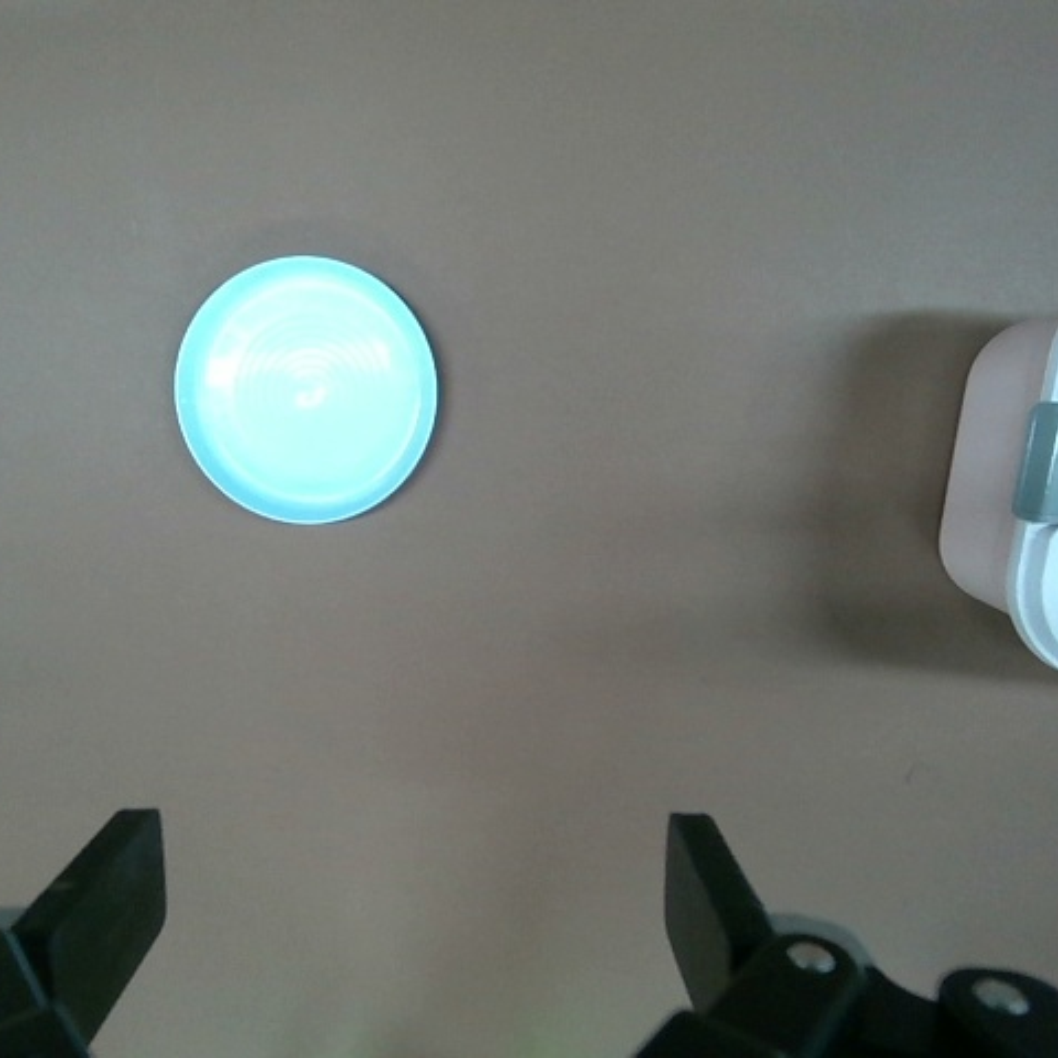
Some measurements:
Please work out how wide the pale blue round plate located at (307, 369) is.
1. 18.7 cm
2. 31.5 cm
1. 18.7 cm
what is distance of the pale blue round plate located at (307, 369) to the camera
1. 34.1 cm
2. 60.4 cm
3. 107.2 cm
4. 19.2 cm
2. 60.4 cm
